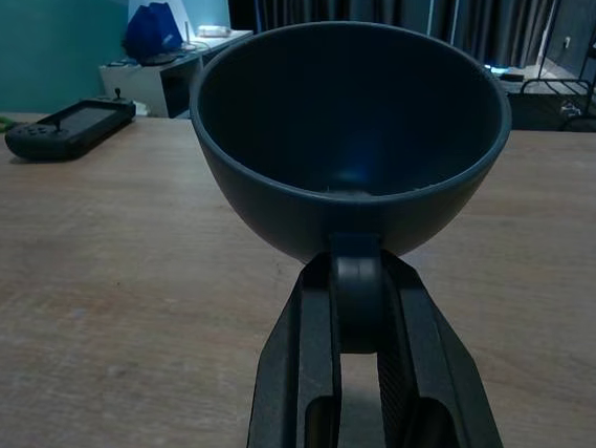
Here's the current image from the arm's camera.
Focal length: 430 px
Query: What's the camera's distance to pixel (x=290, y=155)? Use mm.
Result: around 175mm
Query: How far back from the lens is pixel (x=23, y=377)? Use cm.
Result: around 25.0cm
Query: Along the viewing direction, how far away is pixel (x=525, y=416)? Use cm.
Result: around 21.5cm
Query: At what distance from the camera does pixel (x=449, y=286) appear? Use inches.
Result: around 11.7in
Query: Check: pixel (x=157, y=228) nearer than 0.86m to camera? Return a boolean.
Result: true
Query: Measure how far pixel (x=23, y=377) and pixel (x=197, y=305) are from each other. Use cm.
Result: around 10.4cm
